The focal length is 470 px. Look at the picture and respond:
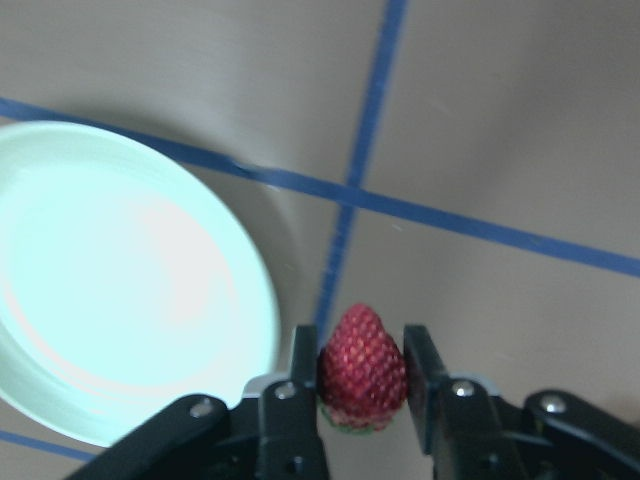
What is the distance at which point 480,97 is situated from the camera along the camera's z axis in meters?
0.219

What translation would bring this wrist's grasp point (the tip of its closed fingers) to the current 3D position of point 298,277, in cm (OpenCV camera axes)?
(-2.8, -1.7, 10.1)

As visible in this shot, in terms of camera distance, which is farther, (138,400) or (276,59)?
(138,400)

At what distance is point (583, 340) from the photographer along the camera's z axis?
0.870 feet

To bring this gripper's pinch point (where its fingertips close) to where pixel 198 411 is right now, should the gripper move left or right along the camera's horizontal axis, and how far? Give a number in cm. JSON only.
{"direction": "left", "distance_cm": 4.0}

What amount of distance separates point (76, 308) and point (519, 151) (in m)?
0.256

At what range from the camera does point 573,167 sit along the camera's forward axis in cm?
22.9

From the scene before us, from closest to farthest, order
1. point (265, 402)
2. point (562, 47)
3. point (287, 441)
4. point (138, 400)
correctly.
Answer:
1. point (287, 441)
2. point (265, 402)
3. point (562, 47)
4. point (138, 400)

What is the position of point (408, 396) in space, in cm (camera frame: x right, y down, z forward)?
(2.5, 4.9, 14.6)

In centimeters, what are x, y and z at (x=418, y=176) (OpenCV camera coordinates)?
(4.5, -3.1, 23.5)

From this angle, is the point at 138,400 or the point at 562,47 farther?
the point at 138,400

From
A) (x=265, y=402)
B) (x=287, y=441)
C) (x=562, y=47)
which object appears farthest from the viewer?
(x=562, y=47)

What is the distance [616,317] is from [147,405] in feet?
0.918

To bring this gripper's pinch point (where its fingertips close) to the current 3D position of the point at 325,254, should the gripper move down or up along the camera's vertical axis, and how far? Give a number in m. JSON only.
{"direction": "up", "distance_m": 0.030}

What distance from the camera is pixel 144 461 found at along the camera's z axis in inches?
3.46

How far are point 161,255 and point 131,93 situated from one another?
84 millimetres

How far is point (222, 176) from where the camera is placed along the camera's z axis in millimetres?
241

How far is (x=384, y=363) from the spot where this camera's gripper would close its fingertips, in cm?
2.1

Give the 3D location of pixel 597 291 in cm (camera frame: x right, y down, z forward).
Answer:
(14.6, 2.9, 25.3)

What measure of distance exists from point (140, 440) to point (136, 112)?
0.591ft

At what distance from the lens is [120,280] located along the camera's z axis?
0.857ft

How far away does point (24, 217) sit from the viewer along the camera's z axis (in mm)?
248

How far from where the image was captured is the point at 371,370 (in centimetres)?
13.7

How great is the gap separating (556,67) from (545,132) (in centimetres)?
2.9

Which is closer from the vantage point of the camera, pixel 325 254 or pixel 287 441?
pixel 287 441

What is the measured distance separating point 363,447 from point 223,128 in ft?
0.714

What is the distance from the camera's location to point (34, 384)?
0.288 meters
